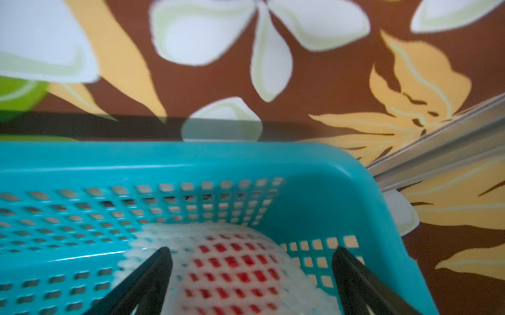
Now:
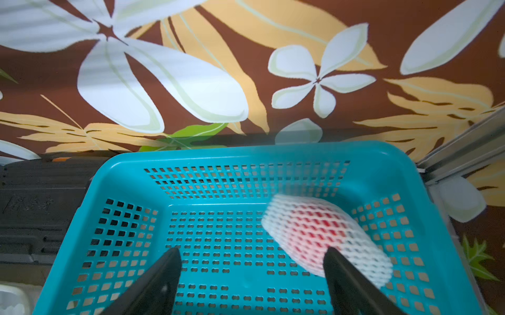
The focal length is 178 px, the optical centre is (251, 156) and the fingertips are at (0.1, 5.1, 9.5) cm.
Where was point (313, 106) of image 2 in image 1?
[251, 71]
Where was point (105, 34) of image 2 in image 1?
out of view
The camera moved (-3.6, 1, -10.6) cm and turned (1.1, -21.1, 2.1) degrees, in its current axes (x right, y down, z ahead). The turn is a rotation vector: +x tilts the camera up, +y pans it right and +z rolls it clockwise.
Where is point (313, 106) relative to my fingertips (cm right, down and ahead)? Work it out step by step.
Match in image 1: (251, 71)
Lens distortion: small
Corrected for the turn = (251, 71) rotated by (-1.1, 21.1, -2.1) degrees = (316, 68)
Parallax in y = 68 - 106 = -38 px
Pixels from centre = 68 - 156 = -88 px
Depth = (focal length · move down - pixels from centre · move ahead) / parallax = (178 · 1 - (-88) · (-10.6)) / (-38) = (178 - 932.8) / (-38) = -754.8 / (-38) = 19.9 cm
Right of the camera ≈ 7.0 cm
Down from the camera ≈ -5.3 cm
From the fingertips = (right, down, depth) - fingertips = (7.0, -5.3, 19.9) - (0.1, 5.1, 9.5) = (6.9, -10.4, 10.4) cm
Between the fingers? no
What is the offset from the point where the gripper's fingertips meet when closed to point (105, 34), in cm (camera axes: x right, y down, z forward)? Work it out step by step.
Match in image 1: out of view, so can't triangulate
Depth by eye ≈ 13.9 cm
Right of the camera ≈ -11.4 cm
Down from the camera ≈ -9.0 cm
From the fingertips = (right, down, depth) - fingertips = (-11.4, -9.0, 13.9) - (0.1, 5.1, 9.5) = (-11.5, -14.1, 4.4) cm
Between the fingers? no
